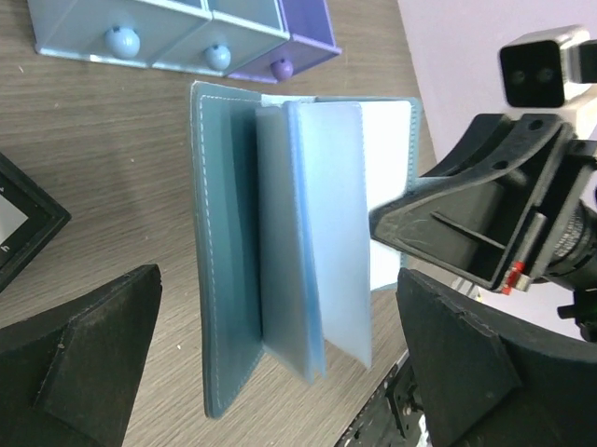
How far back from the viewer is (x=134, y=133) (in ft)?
0.887

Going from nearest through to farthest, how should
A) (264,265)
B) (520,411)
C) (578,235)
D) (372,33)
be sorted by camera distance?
(520,411)
(264,265)
(578,235)
(372,33)

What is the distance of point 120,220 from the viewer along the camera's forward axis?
25.4cm

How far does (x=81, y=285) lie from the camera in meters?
0.229

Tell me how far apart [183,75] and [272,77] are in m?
0.097

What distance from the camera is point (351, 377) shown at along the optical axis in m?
0.427

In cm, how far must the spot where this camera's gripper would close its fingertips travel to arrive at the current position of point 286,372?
23.4

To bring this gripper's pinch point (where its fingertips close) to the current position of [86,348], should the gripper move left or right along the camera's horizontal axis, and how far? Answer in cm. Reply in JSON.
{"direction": "left", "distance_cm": 4.1}

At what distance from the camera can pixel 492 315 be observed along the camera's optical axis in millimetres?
96

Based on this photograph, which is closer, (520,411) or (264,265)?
(520,411)

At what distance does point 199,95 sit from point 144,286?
2.51 inches

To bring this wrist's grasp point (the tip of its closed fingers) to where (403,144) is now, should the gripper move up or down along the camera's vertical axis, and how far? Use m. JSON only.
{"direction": "up", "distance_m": 0.057}

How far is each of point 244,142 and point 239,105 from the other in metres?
0.012

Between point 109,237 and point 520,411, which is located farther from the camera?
point 109,237

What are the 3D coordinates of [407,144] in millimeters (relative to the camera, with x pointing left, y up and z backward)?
(-53, 38, -197)

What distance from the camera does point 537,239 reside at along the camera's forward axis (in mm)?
221

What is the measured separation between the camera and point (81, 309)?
0.096 m

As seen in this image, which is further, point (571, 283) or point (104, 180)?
point (571, 283)

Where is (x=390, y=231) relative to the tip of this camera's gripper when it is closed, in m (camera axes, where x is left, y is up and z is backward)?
(-0.053, 0.015, -0.049)

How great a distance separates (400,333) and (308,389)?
0.200 m

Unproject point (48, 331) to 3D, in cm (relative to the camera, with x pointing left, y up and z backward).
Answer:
(5.3, -2.3, -8.3)

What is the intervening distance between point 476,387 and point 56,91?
260mm

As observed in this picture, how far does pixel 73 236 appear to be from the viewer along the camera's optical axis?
230 mm

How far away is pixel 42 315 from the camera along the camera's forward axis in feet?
0.310

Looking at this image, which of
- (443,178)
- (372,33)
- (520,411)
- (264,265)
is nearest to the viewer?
(520,411)

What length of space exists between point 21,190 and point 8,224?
18 millimetres

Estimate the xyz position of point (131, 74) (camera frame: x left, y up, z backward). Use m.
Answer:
(0.116, 0.103, -0.275)
